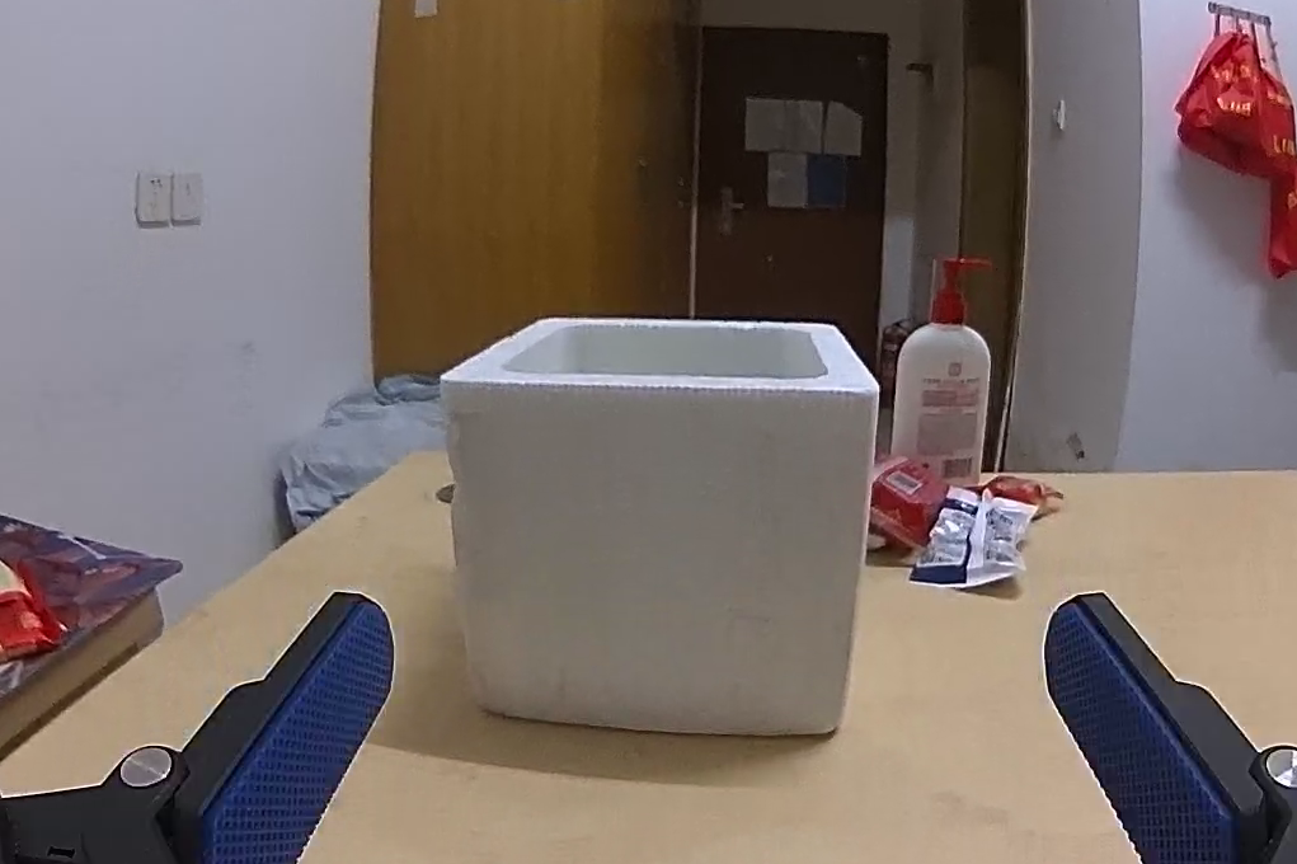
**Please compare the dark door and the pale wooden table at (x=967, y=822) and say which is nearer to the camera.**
the pale wooden table

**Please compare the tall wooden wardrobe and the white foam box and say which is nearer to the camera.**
the white foam box

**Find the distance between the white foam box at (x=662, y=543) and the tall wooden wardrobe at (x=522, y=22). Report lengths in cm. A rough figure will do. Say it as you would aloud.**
one hundred seventy-two centimetres

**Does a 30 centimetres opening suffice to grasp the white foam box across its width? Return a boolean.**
true

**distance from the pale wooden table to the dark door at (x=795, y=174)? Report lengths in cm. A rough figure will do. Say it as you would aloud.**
four hundred sixteen centimetres

